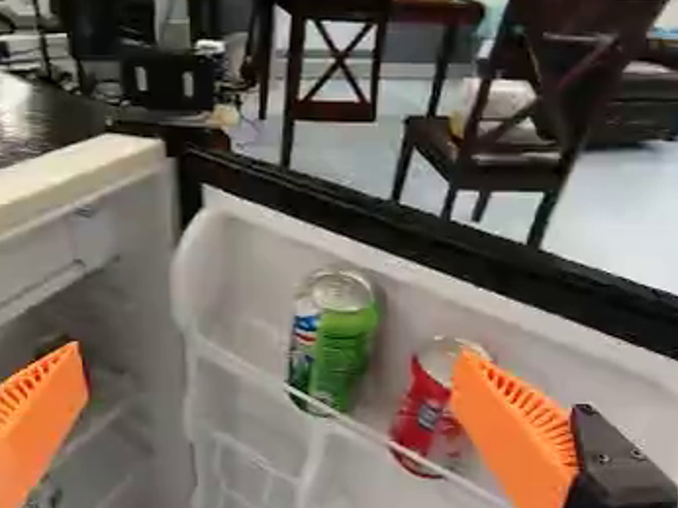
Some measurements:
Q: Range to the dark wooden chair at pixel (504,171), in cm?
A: The dark wooden chair at pixel (504,171) sits about 151.9cm away.
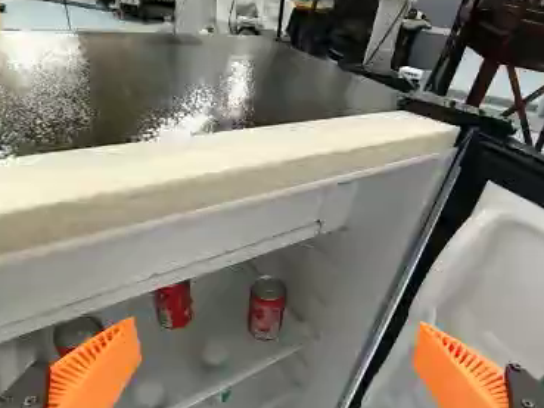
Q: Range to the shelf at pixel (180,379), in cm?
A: The shelf at pixel (180,379) sits about 49.8cm away.
